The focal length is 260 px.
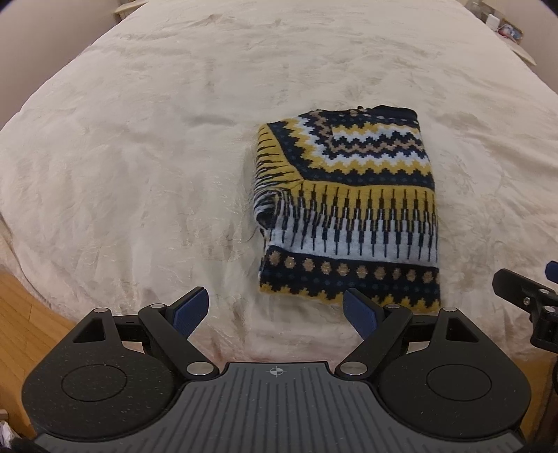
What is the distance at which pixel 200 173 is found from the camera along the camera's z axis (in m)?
0.31

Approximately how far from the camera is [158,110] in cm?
36.1

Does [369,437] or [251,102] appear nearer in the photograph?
[369,437]

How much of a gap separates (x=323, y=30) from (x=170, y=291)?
0.60 metres

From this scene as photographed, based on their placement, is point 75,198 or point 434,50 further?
point 434,50

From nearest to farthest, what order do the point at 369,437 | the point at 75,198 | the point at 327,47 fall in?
the point at 369,437 → the point at 75,198 → the point at 327,47

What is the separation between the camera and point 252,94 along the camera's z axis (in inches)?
14.07

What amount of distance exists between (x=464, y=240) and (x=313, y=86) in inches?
12.31

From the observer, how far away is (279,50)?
1.366 feet

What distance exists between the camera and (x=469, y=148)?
31.1cm

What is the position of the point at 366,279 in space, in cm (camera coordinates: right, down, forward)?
(9.0, 4.3, 24.0)

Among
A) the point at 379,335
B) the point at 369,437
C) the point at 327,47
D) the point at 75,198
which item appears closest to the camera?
the point at 369,437

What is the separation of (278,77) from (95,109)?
1.193 feet

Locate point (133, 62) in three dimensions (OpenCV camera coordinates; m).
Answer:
(-0.325, -0.400, 0.438)

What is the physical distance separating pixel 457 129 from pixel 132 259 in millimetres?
512

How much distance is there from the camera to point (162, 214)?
0.970 ft

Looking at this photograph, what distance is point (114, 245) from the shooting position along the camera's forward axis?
28.3cm

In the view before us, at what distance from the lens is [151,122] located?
0.35 metres

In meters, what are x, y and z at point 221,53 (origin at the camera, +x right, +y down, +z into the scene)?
(-0.103, -0.362, 0.418)

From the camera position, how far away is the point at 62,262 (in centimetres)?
26.7

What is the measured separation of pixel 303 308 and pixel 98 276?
24.6cm

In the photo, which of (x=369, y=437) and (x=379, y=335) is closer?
(x=369, y=437)

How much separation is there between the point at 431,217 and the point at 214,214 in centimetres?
24.0
